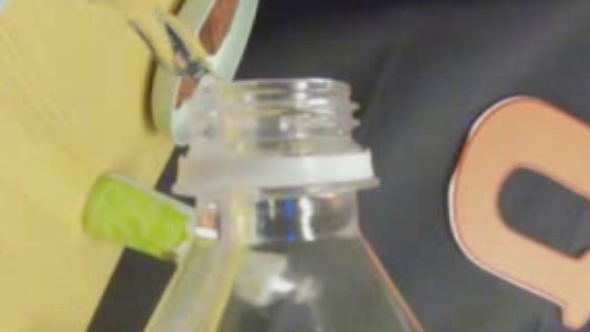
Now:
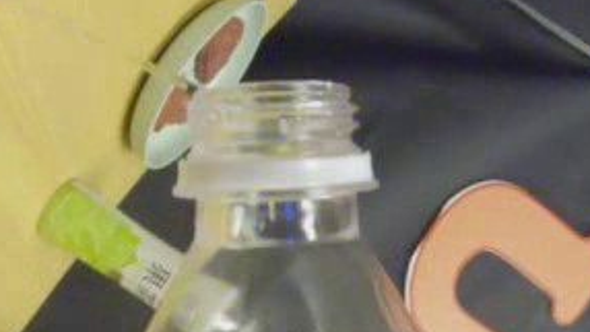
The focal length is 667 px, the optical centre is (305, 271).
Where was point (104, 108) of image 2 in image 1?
[123, 95]
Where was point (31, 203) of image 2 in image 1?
[73, 201]
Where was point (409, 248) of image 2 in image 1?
[444, 176]
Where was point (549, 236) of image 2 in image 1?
[579, 142]
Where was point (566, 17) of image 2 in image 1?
out of view
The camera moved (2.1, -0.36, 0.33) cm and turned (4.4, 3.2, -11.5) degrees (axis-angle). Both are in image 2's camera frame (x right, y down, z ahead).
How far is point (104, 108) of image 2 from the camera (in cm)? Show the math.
Same point in image 1: (123, 95)
Lens distortion: too large to triangulate
Estimated depth ≈ 58.8 cm
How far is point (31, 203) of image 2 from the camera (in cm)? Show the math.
Same point in image 1: (73, 201)
Lens distortion: too large to triangulate
Estimated depth ≈ 57.3 cm
